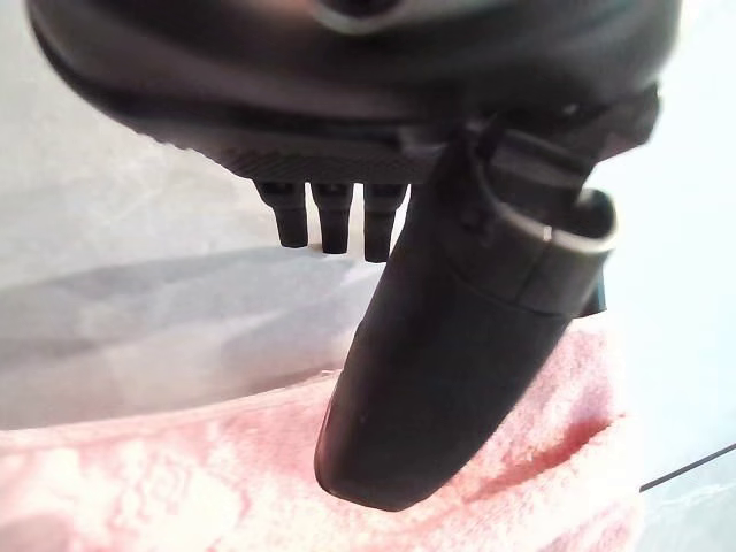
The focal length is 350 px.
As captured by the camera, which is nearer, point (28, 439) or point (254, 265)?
point (28, 439)

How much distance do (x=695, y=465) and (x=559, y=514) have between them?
0.268 metres

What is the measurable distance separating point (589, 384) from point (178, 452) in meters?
0.213

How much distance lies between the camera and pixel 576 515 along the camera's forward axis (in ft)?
0.628

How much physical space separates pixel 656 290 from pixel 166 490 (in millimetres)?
357

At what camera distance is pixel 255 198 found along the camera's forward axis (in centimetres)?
19.8

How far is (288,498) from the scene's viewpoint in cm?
16.1

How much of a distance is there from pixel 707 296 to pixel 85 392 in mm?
463

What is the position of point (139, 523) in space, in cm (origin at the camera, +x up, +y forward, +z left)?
(-9.5, 14.0, 9.3)

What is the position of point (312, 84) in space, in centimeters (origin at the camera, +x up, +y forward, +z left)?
(2.6, 4.3, 0.7)

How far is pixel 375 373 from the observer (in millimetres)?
61

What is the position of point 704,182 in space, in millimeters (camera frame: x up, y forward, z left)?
(87, 282, -275)

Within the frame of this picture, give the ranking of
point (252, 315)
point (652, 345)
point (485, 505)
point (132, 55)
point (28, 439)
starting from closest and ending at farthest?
point (132, 55) < point (28, 439) < point (485, 505) < point (252, 315) < point (652, 345)

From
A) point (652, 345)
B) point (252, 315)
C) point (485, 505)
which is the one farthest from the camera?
point (652, 345)

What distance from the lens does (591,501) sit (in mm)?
198

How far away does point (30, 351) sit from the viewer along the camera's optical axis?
179mm

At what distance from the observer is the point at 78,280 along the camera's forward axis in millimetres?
181

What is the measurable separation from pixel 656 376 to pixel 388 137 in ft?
1.185

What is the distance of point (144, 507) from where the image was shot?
0.141 meters

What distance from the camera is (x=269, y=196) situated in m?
0.155

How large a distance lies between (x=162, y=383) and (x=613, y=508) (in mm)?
276

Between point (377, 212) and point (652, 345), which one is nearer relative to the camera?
point (377, 212)

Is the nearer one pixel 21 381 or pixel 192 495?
pixel 192 495
